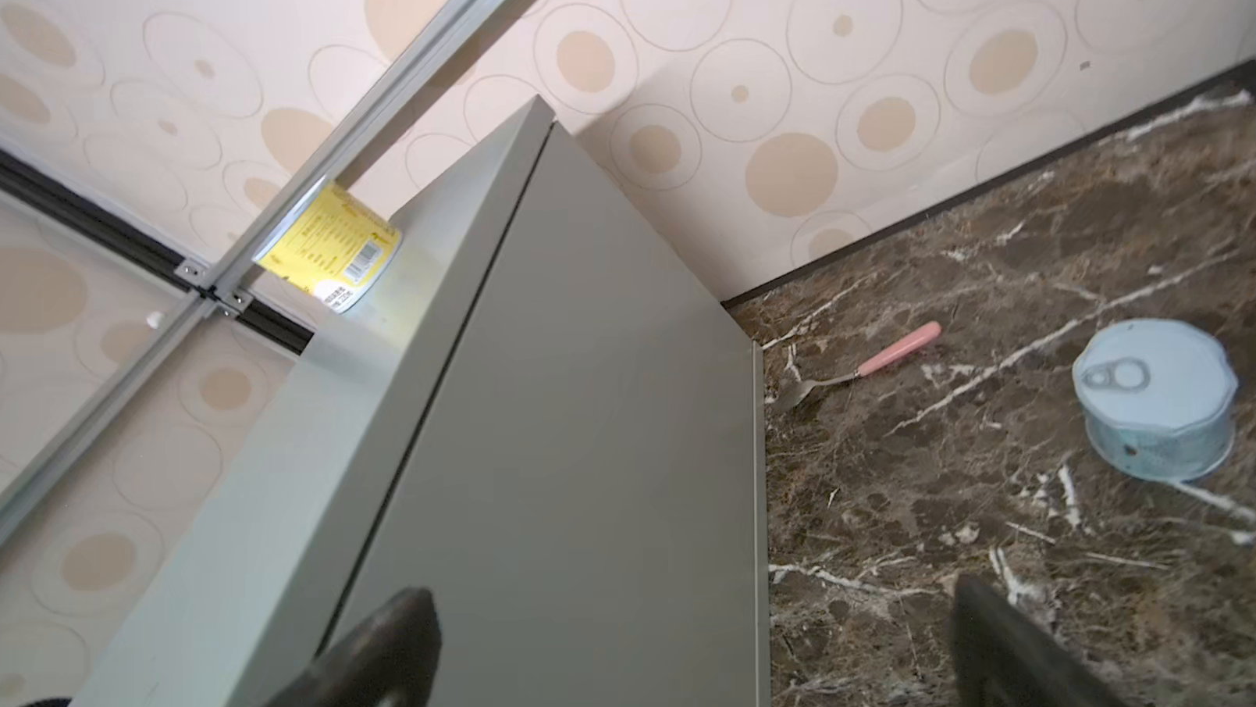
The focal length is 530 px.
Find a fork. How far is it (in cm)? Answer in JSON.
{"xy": [906, 345], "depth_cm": 48.6}
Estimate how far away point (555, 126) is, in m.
0.411
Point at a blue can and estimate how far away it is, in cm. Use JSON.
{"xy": [1156, 407], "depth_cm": 30.8}
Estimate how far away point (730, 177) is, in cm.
61.2
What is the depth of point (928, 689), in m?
0.348
